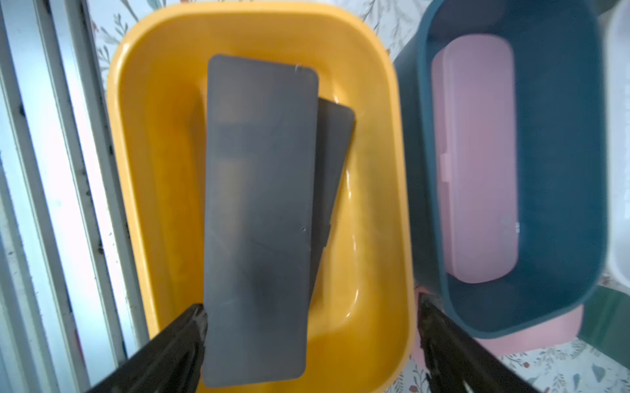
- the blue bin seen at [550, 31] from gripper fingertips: 28.8 cm
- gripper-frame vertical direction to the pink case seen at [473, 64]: up
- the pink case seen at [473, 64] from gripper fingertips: 24.2 cm
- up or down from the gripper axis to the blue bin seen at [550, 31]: up
